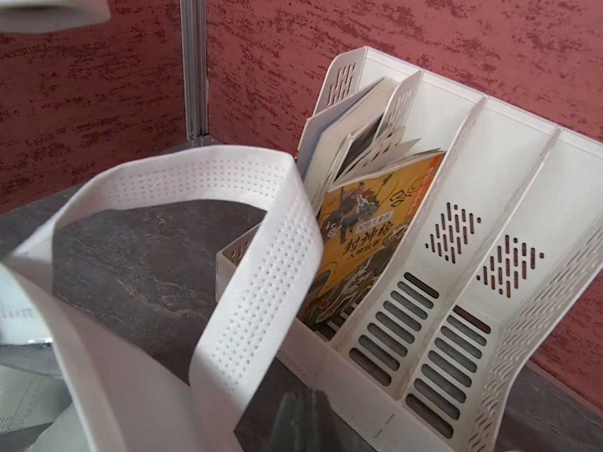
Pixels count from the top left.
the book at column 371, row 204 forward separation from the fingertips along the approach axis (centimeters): 24.8
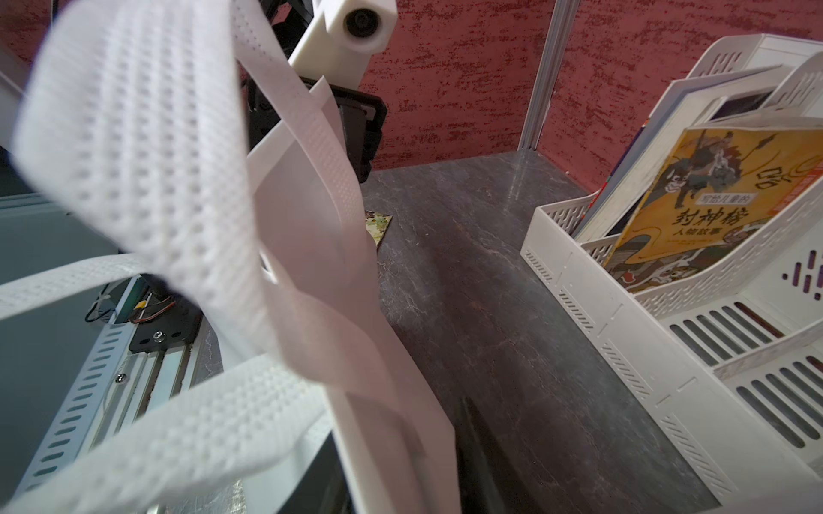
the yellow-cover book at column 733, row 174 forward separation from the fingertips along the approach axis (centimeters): 21.5
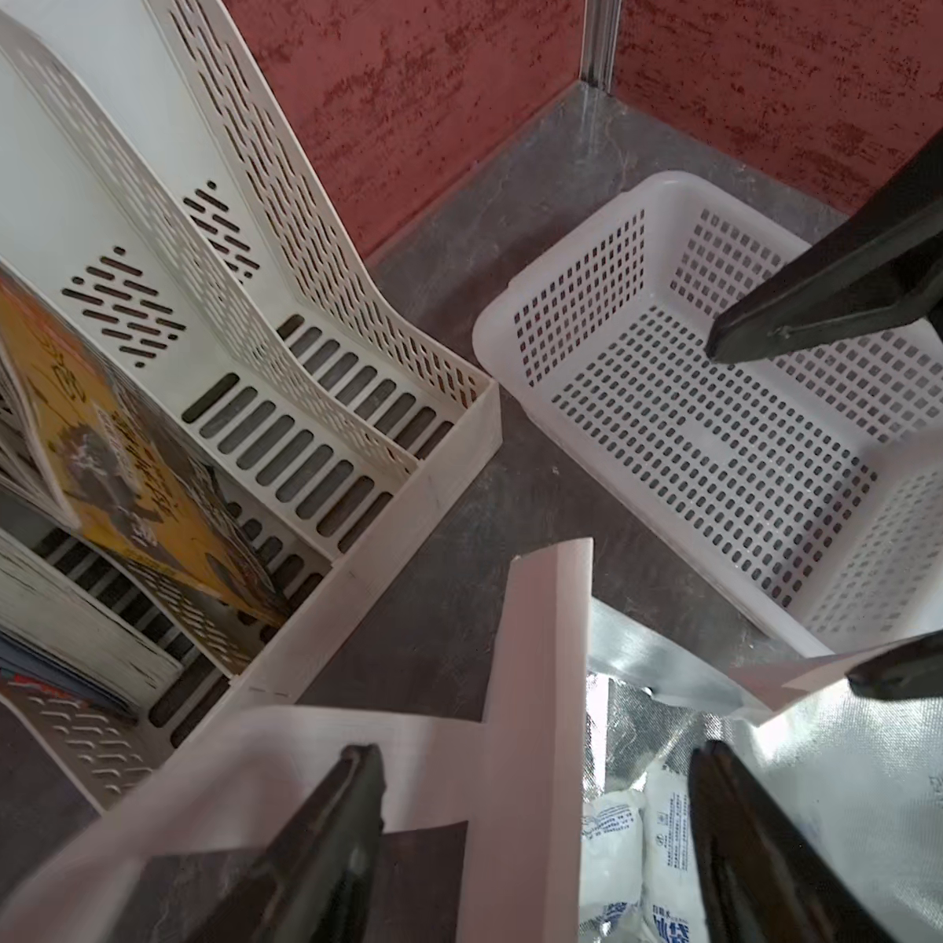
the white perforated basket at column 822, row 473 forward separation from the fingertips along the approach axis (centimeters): 34.5
